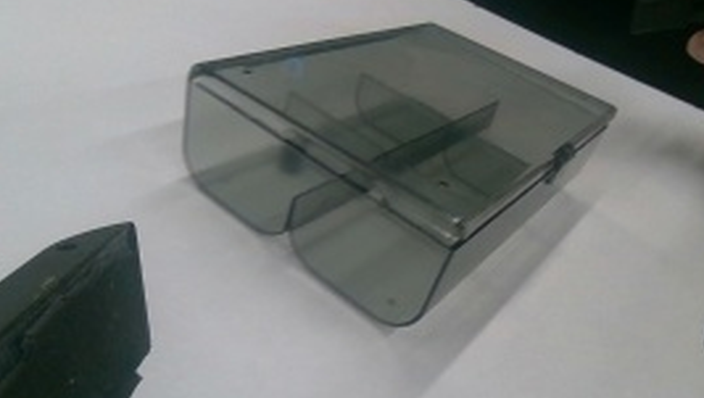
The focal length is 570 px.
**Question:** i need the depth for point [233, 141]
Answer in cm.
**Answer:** 21.8 cm

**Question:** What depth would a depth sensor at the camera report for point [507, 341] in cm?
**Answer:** 21.3 cm

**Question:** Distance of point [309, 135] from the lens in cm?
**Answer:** 19.9 cm

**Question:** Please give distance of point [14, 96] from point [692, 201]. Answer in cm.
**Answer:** 38.9 cm

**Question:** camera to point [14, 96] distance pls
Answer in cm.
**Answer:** 26.3 cm

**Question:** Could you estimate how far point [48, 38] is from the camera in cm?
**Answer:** 31.7 cm

